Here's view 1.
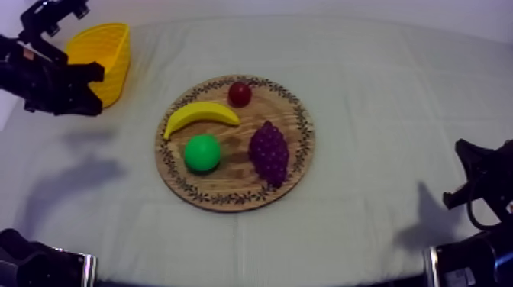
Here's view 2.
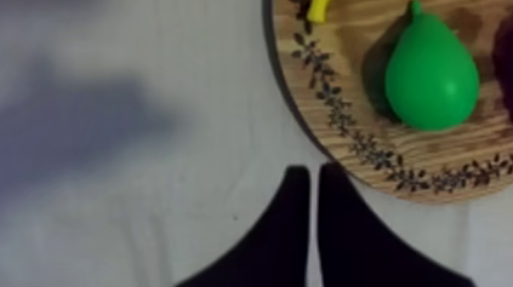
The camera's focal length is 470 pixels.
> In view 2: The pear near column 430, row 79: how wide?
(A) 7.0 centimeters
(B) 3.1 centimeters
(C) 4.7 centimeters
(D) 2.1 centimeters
(A)
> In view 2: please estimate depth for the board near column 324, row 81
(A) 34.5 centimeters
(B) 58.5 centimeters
(A)
